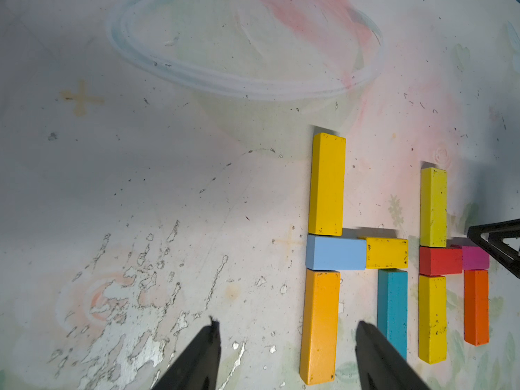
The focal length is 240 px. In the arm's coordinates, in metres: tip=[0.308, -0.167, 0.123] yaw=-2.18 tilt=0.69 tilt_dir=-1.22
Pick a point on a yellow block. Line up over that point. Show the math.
Yellow block: at (326, 198)
Spot straight below the gripper: (231, 268)
Gap right in the image: about 0.083 m
Gap up in the image: about 0.056 m
Image right, in the arm's axes = (cos(yaw), sin(yaw)) = (cos(-2.18), sin(-2.18)) = (-0.572, -0.820)
Image up, in the arm's axes = (-sin(yaw), cos(yaw)) = (0.820, -0.572)
Move = gap right * image right + gap up * image up = 0.083 * (-0.572, -0.820) + 0.056 * (0.820, -0.572) = (-0.002, -0.100) m
Goal = tip + move = (0.308, -0.167) + (-0.002, -0.100) = (0.306, -0.267) m
Length of the move = sqrt((-0.002)^2 + (-0.100)^2) = 0.100 m
Already lined up (within 0.02 m)? 0.100 >= 0.02, so no
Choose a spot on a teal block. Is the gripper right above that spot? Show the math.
Teal block: at (391, 290)
Spot straight below the gripper: (231, 268)
Gap right in the image: about 0.163 m
Gap up in the image: about -0.033 m
Image right, in the arm's axes = (cos(yaw), sin(yaw)) = (cos(-2.18), sin(-2.18)) = (-0.572, -0.820)
Image up, in the arm's axes = (-sin(yaw), cos(yaw)) = (0.820, -0.572)
Move = gap right * image right + gap up * image up = 0.163 * (-0.572, -0.820) + (-0.033) * (0.820, -0.572) = (-0.120, -0.115) m
Goal = tip + move = (0.308, -0.167) + (-0.120, -0.115) = (0.188, -0.282) m
Length of the move = sqrt((-0.120)^2 + (-0.115)^2) = 0.166 m
Lined up (within 0.02 m)? 0.166 >= 0.02, so no
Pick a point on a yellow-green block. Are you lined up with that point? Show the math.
Yellow-green block: at (431, 284)
Spot straight below the gripper: (231, 268)
Gap right in the image: about 0.226 m
Gap up in the image: about -0.034 m
Image right, in the arm's axes = (cos(yaw), sin(yaw)) = (cos(-2.18), sin(-2.18)) = (-0.572, -0.820)
Image up, in the arm's axes = (-sin(yaw), cos(yaw)) = (0.820, -0.572)
Move = gap right * image right + gap up * image up = 0.226 * (-0.572, -0.820) + (-0.034) * (0.820, -0.572) = (-0.157, -0.166) m
Goal = tip + move = (0.308, -0.167) + (-0.157, -0.166) = (0.151, -0.333) m
Length of the move = sqrt((-0.157)^2 + (-0.166)^2) = 0.228 m
Lined up (within 0.02 m)? 0.228 >= 0.02, so no
